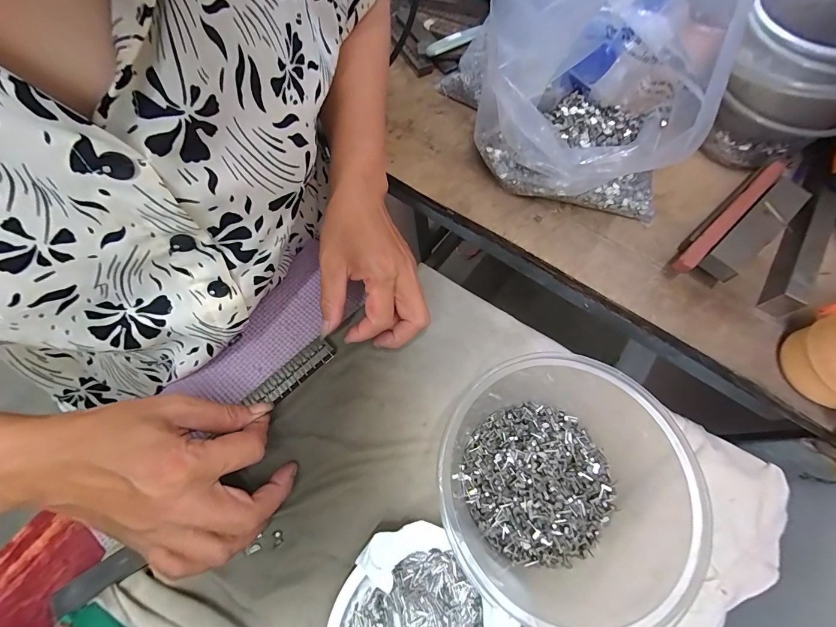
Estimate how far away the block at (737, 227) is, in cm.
29.0
